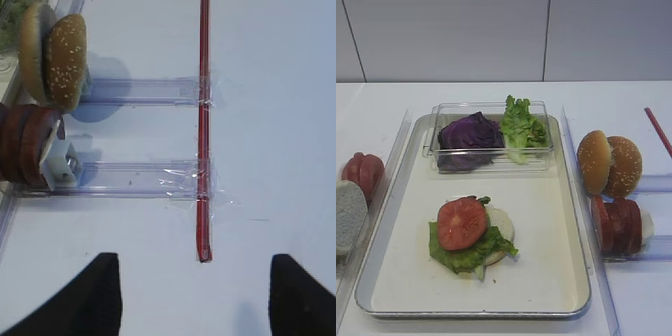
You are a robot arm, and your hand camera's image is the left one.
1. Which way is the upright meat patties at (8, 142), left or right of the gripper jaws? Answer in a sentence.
To reach the upright meat patties at (8, 142), the hand has to go left.
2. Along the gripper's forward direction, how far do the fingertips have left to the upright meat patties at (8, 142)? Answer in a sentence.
The forward distance from the fingertips along the approach axis to the upright meat patties at (8, 142) is 6.4 in.
